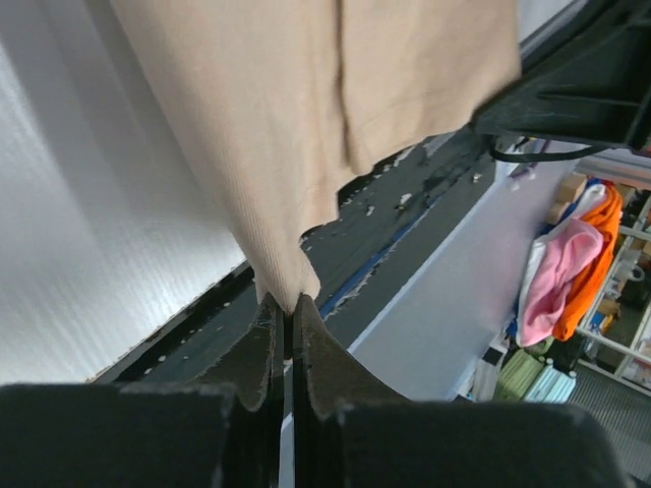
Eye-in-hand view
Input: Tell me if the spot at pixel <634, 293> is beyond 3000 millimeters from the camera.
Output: yes
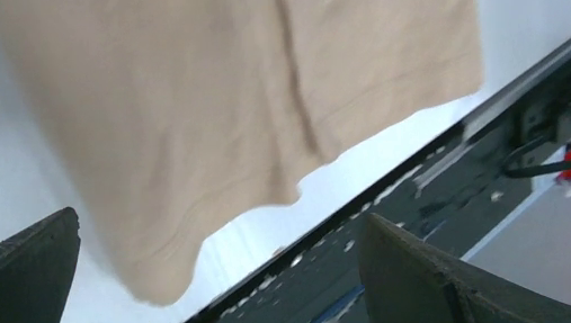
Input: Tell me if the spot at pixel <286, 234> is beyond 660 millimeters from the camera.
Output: no
